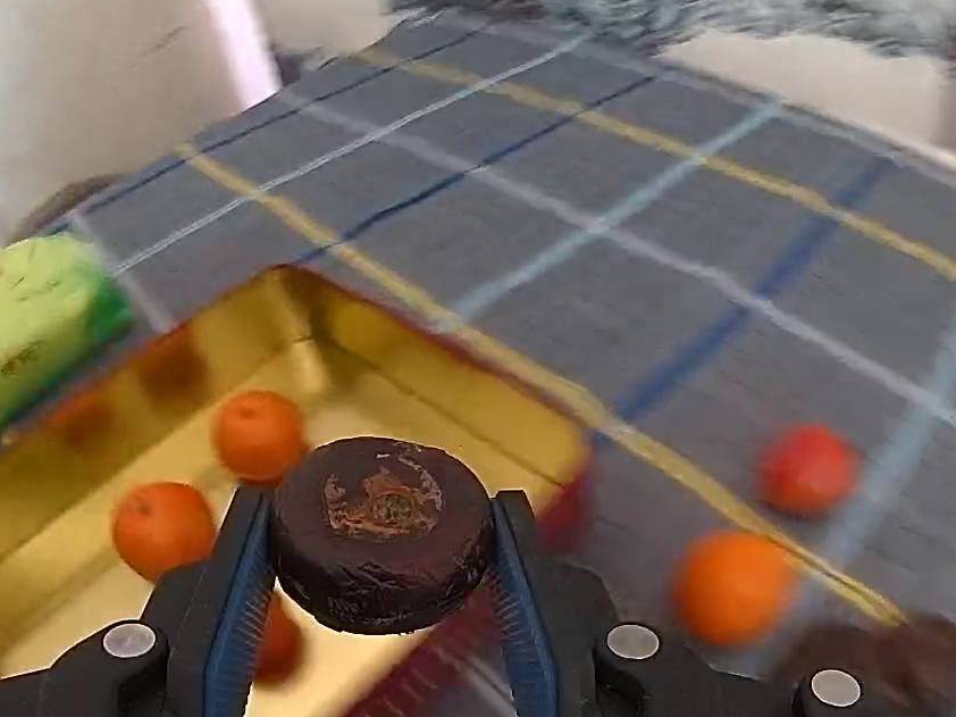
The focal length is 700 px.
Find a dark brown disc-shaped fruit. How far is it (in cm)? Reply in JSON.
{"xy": [383, 531], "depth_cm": 10.6}
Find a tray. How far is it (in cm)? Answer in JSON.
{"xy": [5, 573], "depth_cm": 26.9}
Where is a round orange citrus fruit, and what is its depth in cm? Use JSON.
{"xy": [161, 526], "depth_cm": 23.8}
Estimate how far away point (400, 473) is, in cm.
11.5
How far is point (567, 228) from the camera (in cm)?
38.2
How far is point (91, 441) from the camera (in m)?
0.285
